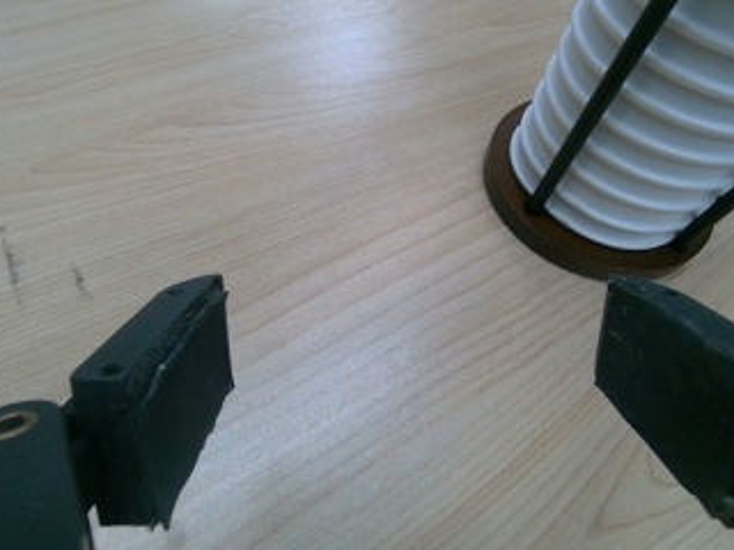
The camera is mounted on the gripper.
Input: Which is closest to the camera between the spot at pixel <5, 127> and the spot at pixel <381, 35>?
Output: The spot at pixel <5, 127>
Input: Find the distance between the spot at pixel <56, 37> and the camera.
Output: 25.6 cm
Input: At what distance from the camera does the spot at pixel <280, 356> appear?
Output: 18.2 cm
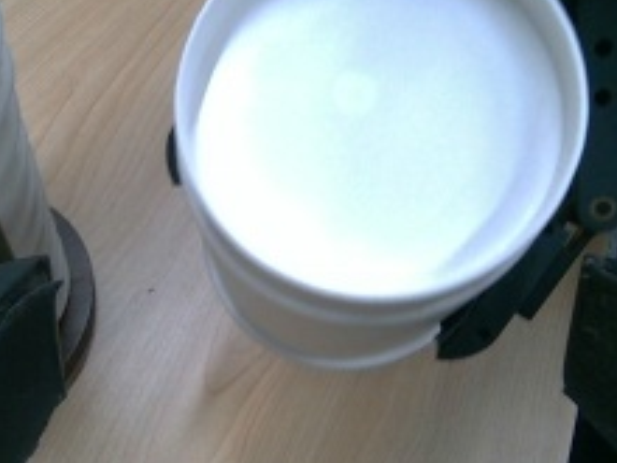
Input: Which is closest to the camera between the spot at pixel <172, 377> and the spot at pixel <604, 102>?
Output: The spot at pixel <604, 102>
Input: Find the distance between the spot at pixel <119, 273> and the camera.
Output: 24.3 cm
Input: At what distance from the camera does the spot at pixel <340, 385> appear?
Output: 23.5 cm
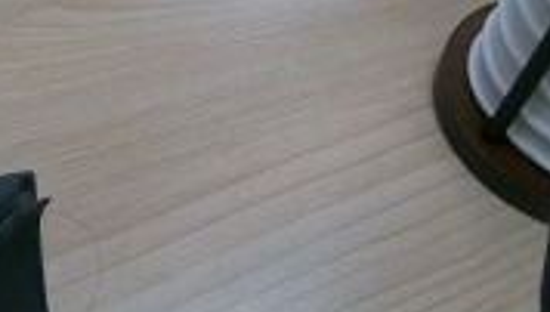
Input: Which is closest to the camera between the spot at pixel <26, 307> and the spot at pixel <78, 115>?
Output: The spot at pixel <26, 307>
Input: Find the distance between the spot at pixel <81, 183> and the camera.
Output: 21.7 cm
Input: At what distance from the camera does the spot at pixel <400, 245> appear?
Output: 22.0 cm
